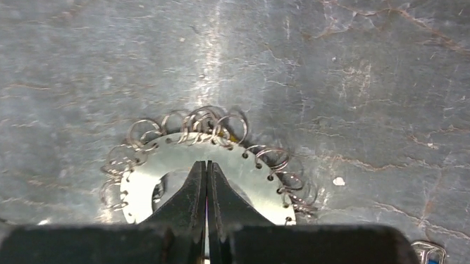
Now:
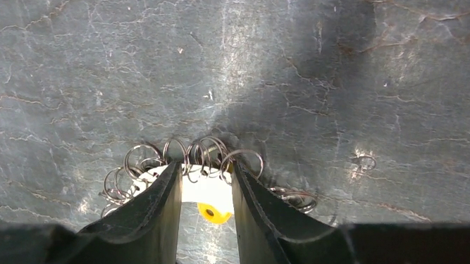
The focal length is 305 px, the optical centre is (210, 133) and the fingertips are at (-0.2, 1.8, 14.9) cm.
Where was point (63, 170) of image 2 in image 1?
[64, 153]
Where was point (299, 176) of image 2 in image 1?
[275, 138]
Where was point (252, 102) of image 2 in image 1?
[238, 79]
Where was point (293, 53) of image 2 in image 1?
[269, 40]
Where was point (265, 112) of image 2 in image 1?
[248, 86]
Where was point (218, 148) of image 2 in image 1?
[211, 117]
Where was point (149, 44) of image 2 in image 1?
[156, 34]
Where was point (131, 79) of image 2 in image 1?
[138, 64]
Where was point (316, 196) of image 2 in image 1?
[288, 155]
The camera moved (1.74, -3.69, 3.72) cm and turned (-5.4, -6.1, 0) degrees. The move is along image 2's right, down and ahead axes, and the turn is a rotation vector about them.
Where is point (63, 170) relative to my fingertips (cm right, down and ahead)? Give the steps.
In image 1: (64, 153)
Lens distortion: small
With the camera's turn undone = (64, 153) rotated by (5.4, 6.1, 0) degrees = (102, 124)
Disparity in y = 124 − 170 = -46 px
Pixels from centre = 124 − 133 = -9 px
Depth = (focal length × move down − pixels from centre × move ahead) ÷ disparity = (305 × (-3.69) − (-9) × 3.72) ÷ (-46) = (-1125.45 − (-33.48)) ÷ (-46) = -1091.97 ÷ (-46) = 23.7 cm
Right of the camera = (x − centre x) × depth ÷ focal length = (63 − 210) × 23.7 ÷ 305 = -11.4 cm
Down from the camera = (y − centre y) × depth ÷ focal length = (170 − 133) × 23.7 ÷ 305 = 2.9 cm
Offset = (right, down, depth) − fingertips = (-11.4, 2.9, 23.7) − (-0.2, 1.8, 14.9) = (-11.2, 1.1, 8.8) cm
Between the fingers? no
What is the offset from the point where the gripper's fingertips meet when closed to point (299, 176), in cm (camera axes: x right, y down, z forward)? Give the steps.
In image 1: (275, 138)
Lens distortion: small
With the camera's turn undone = (275, 138) rotated by (5.4, 6.1, 0) degrees = (310, 109)
Disparity in y = 109 − 176 = -67 px
Pixels from centre = 109 − 133 = -24 px
Depth = (focal length × move down − pixels from centre × move ahead) ÷ disparity = (305 × (-3.69) − (-24) × 3.72) ÷ (-67) = (-1125.45 − (-89.28)) ÷ (-67) = -1036.17 ÷ (-67) = 15.5 cm
Right of the camera = (x − centre x) × depth ÷ focal length = (299 − 210) × 15.5 ÷ 305 = 4.5 cm
Down from the camera = (y − centre y) × depth ÷ focal length = (176 − 133) × 15.5 ÷ 305 = 2.2 cm
Offset = (right, down, depth) − fingertips = (4.5, 2.2, 15.5) − (-0.2, 1.8, 14.9) = (4.7, 0.4, 0.6) cm
Between the fingers? maybe
